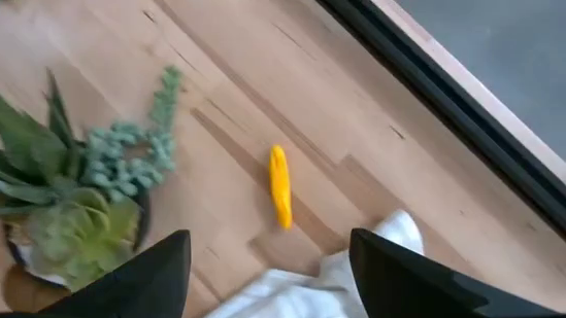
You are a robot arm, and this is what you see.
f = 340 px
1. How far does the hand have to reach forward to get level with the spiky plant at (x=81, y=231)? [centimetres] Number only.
8.5
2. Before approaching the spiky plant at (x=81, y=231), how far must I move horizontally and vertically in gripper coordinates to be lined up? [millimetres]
left: 109 / down: 41
